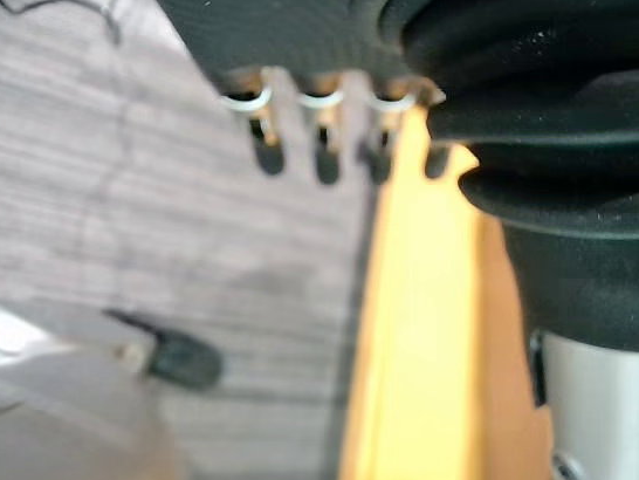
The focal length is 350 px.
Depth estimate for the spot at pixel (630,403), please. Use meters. The spot at pixel (630,403) sits about 0.062 meters away.
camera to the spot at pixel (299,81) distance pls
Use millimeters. The camera is 108 millimeters from the spot at pixel (299,81).
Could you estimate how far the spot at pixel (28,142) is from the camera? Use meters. The depth is 0.518 meters.
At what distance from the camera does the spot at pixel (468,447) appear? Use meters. I'd say 0.432 meters.
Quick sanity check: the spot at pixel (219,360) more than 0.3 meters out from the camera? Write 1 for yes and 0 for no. 1
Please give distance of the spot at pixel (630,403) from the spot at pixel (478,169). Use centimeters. It's about 5.3 centimeters.
